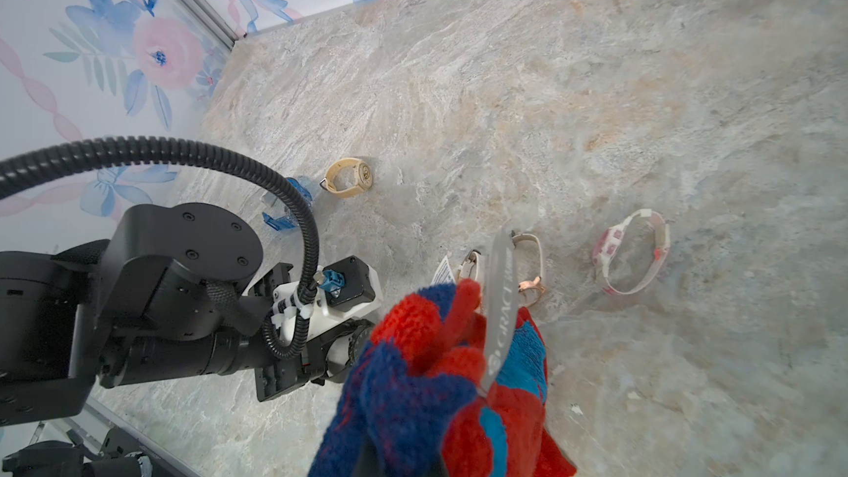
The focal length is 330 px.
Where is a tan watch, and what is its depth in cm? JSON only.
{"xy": [360, 169], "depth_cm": 41.7}
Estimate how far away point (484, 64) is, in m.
0.428
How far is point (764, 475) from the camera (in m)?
0.215
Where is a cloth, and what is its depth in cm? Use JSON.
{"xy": [409, 399], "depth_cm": 7.4}
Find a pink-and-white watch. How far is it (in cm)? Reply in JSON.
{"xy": [603, 253], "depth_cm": 27.1}
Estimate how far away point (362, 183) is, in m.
0.417
